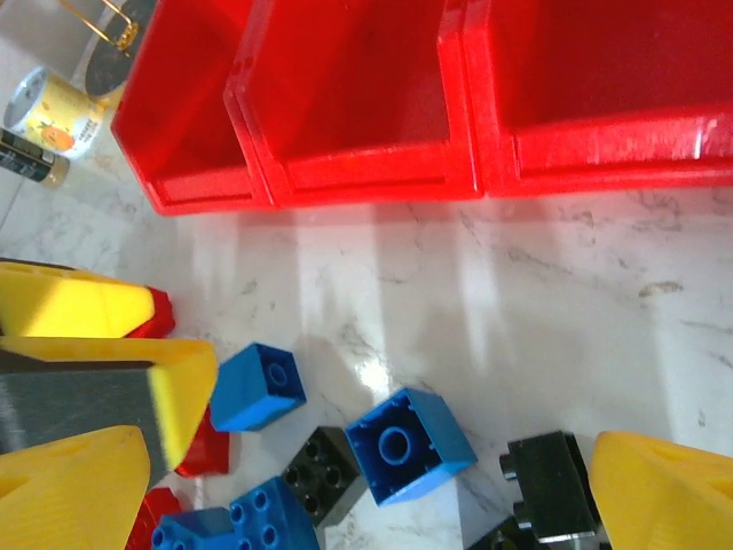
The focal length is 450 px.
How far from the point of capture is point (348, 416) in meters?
0.228

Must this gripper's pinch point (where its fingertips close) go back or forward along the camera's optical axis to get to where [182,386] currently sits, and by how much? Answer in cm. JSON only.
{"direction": "forward", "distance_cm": 4.1}

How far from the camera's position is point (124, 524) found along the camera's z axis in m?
0.086

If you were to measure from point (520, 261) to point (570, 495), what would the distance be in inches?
3.97

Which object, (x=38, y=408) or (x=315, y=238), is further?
(x=315, y=238)

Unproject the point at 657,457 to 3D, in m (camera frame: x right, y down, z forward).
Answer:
(0.050, 0.031, 0.076)

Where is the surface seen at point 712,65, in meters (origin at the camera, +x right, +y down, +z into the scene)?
(0.146, -0.089, 0.188)

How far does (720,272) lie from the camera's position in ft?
0.548

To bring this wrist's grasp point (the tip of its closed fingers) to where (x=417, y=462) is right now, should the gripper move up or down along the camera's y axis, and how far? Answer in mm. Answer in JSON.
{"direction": "down", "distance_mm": 34}

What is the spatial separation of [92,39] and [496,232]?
2.121 ft

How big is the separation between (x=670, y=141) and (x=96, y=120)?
21.13 inches

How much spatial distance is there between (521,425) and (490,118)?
12.4 cm

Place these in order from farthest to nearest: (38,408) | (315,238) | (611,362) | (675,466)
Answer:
(315,238) > (611,362) > (38,408) > (675,466)

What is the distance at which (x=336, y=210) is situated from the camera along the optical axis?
0.905 ft

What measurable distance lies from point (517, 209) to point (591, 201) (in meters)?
0.032

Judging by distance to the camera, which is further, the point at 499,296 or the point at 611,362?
the point at 499,296

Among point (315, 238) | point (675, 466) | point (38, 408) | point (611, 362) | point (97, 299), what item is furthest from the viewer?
point (315, 238)

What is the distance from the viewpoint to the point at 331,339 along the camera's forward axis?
249 millimetres

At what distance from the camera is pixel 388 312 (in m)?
0.235

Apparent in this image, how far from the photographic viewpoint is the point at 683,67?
0.193 metres

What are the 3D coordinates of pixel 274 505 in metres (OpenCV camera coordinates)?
(-0.043, 0.107, 0.210)

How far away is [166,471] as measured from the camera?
0.132 meters

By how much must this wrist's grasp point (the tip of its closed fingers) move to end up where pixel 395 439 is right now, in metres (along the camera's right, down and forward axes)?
(0.011, 0.027, 0.082)

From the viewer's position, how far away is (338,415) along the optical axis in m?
0.232

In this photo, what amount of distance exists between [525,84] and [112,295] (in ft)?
0.679

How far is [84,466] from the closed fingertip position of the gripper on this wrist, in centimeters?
5.1

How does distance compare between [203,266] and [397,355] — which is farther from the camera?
[203,266]
